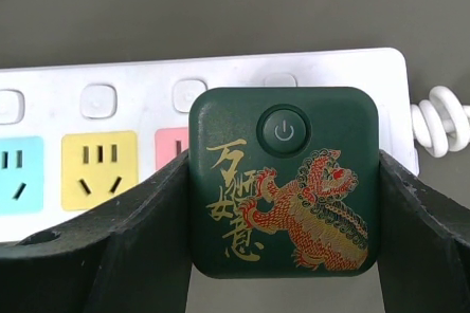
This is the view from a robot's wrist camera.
Operator: In pixel coordinates, is x of the dark green cube plug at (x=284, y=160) minus x of the white power strip negative or positive?
(A) negative
(B) positive
Robot: B
Operator: Is `depth(the dark green cube plug) - depth(the white power strip)` positive or negative?
(A) negative
(B) positive
Robot: A
Operator: If x were measured leftward from the right edge, which of the white power strip and the image centre would have the higher x, the centre or the object?
(A) the object
(B) the centre
Robot: A
